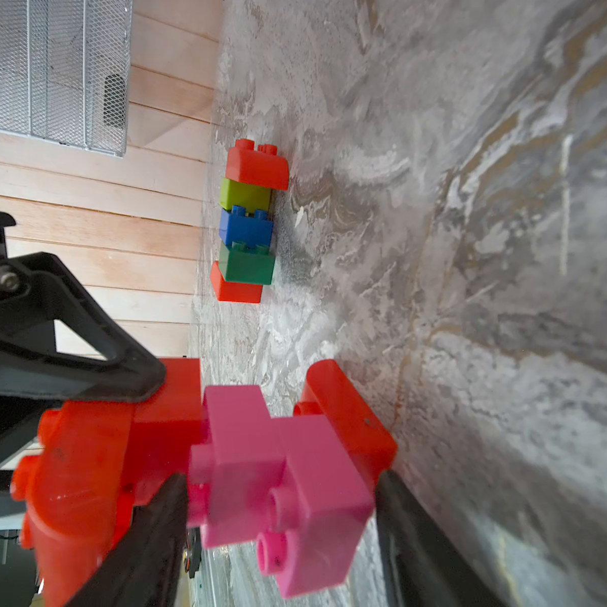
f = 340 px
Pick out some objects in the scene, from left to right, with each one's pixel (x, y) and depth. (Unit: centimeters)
green toy block: [238, 263]; 22.3 cm
lime green toy block: [253, 198]; 24.0 cm
blue toy block: [255, 230]; 23.3 cm

